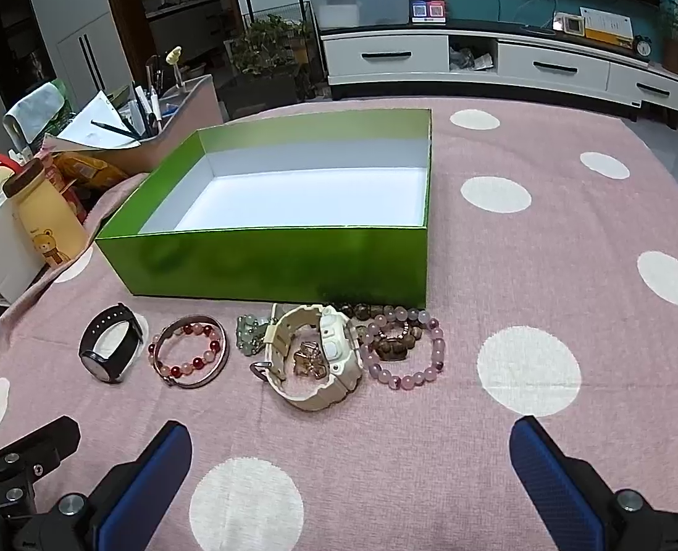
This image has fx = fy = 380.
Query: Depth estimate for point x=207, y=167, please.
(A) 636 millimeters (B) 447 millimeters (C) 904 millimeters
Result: (B) 447 millimeters
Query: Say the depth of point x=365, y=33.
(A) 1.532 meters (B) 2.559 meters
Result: (A) 1.532 meters
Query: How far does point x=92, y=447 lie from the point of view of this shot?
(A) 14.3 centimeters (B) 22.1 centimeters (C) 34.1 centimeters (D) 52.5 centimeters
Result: (B) 22.1 centimeters
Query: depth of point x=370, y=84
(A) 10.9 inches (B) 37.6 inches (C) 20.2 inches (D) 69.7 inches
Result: (D) 69.7 inches
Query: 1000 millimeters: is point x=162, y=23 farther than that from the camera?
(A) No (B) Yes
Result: (B) Yes
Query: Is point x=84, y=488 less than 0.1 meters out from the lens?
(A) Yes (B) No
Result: (B) No
